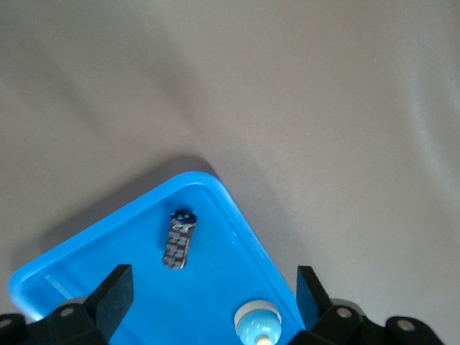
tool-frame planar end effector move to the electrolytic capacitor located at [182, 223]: Left by 4.2 cm, then up by 0.1 cm
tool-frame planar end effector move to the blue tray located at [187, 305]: Left by 4.9 cm, then down by 12.7 cm
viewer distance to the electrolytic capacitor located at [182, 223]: 29.4 cm
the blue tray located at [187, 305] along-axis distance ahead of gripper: 19.2 cm
